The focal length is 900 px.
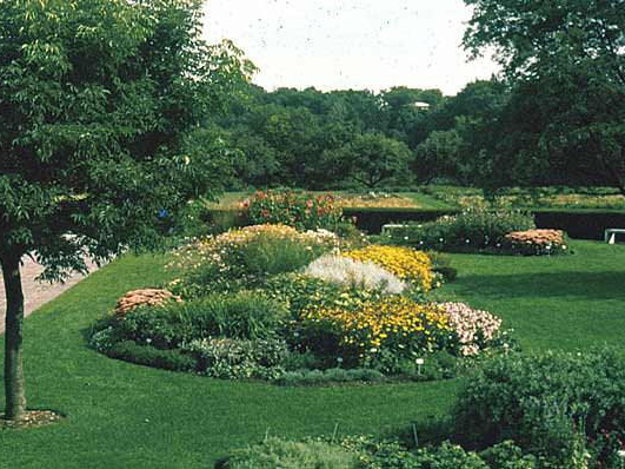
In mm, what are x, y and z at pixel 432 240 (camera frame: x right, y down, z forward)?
(2672, 144, 20091)

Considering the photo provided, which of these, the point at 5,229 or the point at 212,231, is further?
the point at 212,231

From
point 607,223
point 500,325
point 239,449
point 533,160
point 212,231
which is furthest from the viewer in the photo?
point 607,223

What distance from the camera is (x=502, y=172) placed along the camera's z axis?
1757 cm

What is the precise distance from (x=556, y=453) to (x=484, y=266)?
11967 mm

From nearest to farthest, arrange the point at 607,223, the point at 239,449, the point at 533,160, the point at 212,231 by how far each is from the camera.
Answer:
1. the point at 239,449
2. the point at 533,160
3. the point at 212,231
4. the point at 607,223

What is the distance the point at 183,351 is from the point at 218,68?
3508mm

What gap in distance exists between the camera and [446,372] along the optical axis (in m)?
8.63

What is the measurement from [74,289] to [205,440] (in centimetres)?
868

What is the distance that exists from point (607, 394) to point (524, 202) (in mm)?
24608

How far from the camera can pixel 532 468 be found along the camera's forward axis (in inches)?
196

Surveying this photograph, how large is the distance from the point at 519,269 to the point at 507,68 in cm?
403

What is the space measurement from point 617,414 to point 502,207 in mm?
20227

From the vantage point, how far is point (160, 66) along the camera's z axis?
6.93m

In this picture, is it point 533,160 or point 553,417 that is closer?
point 553,417

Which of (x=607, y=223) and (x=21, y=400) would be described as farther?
(x=607, y=223)

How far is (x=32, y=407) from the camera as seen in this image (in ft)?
24.9

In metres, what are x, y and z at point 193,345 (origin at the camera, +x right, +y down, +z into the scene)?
(-1.22, 1.14, 9.31)

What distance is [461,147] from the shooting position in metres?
19.1

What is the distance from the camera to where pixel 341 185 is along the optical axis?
48396 mm

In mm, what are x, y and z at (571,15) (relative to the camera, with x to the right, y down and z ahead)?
(4921, -4149, 17137)

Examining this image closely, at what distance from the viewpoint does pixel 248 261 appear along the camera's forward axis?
41.0ft

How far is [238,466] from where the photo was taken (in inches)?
216
